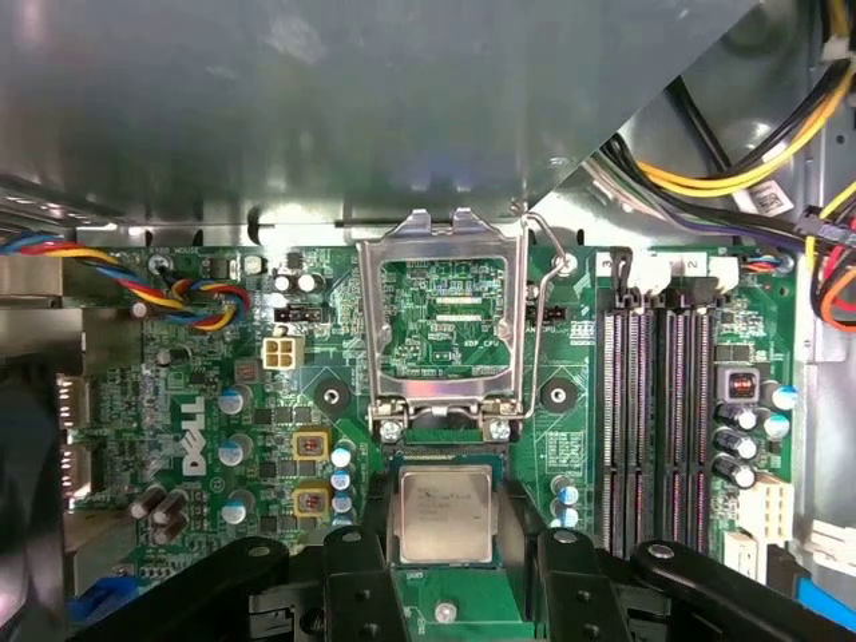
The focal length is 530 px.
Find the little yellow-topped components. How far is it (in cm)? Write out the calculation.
Pixel: (312, 446)
Opposite edges: (311, 427), (311, 460)
Size in pixels = 460 - 427 = 33 px
True size ≈ 1.1 cm
Depth = focal length × true size / size in pixels = 530 × 1.1 / 33 = 17.7 cm
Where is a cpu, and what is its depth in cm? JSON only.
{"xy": [444, 516], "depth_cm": 17.1}
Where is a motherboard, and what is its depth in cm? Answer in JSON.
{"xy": [268, 440], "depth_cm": 17.8}
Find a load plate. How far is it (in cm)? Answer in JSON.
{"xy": [371, 321], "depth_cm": 16.2}
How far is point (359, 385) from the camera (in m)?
0.178
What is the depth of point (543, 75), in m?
0.067
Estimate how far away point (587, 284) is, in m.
0.176
